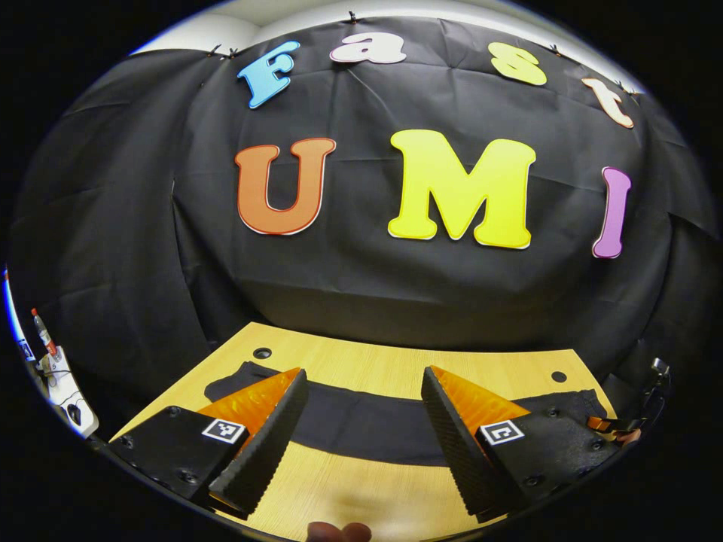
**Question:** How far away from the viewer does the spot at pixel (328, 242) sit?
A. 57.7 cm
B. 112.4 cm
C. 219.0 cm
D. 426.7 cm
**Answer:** A.

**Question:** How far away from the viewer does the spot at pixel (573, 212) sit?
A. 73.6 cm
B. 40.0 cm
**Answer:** B.

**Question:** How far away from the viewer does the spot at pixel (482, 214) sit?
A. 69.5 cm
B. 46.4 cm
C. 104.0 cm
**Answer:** B.

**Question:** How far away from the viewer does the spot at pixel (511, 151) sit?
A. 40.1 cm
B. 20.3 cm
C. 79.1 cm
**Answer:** A.

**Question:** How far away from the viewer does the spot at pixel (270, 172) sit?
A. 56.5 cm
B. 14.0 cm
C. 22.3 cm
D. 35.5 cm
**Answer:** A.

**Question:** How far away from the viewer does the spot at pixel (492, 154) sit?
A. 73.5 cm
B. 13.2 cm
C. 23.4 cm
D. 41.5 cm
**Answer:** D.

